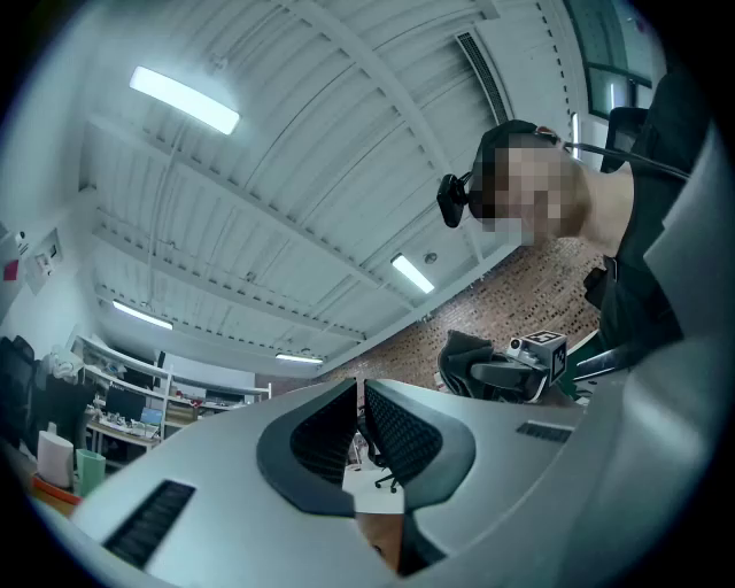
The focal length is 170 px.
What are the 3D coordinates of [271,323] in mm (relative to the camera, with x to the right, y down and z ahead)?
(-1707, 524, 2876)

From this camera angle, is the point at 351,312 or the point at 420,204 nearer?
the point at 420,204

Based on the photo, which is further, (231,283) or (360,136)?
(231,283)

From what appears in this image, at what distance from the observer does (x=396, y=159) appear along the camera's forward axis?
1435 millimetres

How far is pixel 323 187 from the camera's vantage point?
4.952 feet

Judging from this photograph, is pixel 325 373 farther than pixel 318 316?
Yes

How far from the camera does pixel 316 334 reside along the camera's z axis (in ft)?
11.347

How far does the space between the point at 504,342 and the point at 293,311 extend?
3615 millimetres

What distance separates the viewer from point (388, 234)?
2.114 metres

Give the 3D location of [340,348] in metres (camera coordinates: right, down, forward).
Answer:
(-0.640, 1.344, 4.145)

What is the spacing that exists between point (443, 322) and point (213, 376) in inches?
201.45

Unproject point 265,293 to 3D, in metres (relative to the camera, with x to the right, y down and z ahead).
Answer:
(-1.490, -0.013, 2.361)

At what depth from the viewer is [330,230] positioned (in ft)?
6.206

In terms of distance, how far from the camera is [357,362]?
3.879m

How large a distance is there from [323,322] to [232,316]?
5.361 ft

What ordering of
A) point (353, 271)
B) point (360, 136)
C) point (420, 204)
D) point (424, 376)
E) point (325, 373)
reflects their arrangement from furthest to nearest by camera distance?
point (325, 373) → point (424, 376) → point (353, 271) → point (420, 204) → point (360, 136)

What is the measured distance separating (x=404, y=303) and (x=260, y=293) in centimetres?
247.8

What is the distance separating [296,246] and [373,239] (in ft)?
3.103

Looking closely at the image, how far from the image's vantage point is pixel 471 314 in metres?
2.906

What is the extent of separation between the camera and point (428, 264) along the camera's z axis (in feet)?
8.816

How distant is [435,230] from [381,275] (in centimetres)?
102.1

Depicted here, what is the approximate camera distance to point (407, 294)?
316.3cm

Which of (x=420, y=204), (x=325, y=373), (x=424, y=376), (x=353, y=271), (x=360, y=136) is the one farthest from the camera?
(x=325, y=373)
